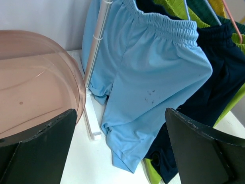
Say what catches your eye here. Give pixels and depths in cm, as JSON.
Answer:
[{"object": "light blue shorts", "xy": [152, 76], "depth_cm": 39.7}]

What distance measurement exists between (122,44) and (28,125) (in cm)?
38.5

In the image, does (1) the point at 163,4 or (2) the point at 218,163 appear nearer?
(2) the point at 218,163

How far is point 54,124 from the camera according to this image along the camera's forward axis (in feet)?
0.330

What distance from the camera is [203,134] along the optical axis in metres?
0.083

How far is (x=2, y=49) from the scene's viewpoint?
50.7 cm

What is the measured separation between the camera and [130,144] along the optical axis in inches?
19.84

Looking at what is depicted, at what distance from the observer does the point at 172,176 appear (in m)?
0.479

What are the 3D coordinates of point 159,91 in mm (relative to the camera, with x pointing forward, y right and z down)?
(399, 95, -1)

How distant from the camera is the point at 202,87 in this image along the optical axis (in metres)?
0.363

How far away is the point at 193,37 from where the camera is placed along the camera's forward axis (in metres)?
0.289

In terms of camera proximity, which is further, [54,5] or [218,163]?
[54,5]

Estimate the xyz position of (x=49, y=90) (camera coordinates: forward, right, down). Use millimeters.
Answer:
(556, -267, -6)

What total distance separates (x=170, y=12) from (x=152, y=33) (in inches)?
4.34

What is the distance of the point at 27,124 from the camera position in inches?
19.00

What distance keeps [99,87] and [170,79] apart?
0.949 feet

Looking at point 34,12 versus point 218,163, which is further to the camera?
point 34,12

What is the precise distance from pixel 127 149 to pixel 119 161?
0.142 ft
